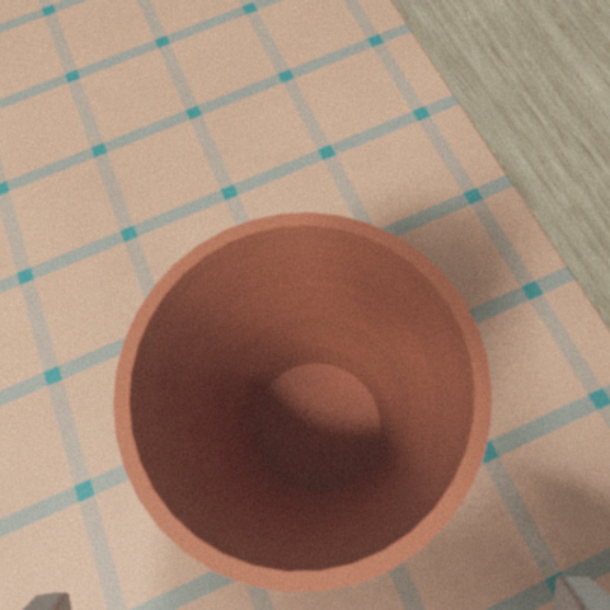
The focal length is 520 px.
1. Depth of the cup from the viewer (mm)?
Somewhere near 180mm.
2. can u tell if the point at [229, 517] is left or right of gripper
Left, as far as I can tell.
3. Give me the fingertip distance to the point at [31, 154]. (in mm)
It's 208mm.
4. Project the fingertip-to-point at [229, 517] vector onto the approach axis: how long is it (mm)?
About 5mm, forward only.
